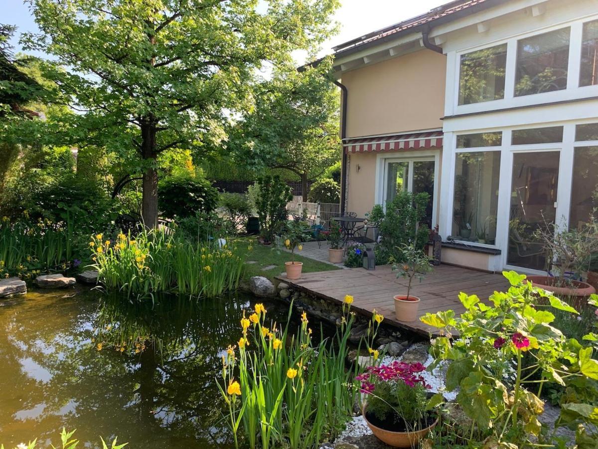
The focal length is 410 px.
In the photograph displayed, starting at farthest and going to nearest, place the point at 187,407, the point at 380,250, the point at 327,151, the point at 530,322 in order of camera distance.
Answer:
the point at 327,151, the point at 380,250, the point at 187,407, the point at 530,322

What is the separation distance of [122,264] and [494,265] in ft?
25.1

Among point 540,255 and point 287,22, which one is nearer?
point 540,255

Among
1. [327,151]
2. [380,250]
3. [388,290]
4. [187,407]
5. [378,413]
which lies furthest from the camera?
[327,151]

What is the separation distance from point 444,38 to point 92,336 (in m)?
9.54

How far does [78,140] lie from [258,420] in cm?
875

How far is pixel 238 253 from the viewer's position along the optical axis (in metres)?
9.45

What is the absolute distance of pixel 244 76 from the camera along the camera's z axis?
10.4 meters

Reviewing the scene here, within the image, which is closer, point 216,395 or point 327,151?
point 216,395

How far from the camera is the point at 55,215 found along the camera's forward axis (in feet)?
33.4

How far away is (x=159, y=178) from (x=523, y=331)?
12685 millimetres

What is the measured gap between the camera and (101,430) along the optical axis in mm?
3787

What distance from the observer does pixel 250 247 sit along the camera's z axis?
8977 mm

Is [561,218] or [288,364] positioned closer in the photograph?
[288,364]

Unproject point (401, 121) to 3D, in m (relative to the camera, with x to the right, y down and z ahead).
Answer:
(2.80, -2.80, 11.28)

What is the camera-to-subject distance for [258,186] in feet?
45.6

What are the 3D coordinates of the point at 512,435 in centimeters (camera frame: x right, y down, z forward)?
(135, 134, 263)

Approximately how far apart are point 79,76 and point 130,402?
26.7 feet

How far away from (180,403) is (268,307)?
3.45 m

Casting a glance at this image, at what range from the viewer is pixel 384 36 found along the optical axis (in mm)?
10750

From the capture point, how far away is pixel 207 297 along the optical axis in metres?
8.05

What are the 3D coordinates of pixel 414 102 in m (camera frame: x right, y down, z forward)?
(3.04, -3.21, 10.88)

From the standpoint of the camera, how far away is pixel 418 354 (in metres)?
5.02
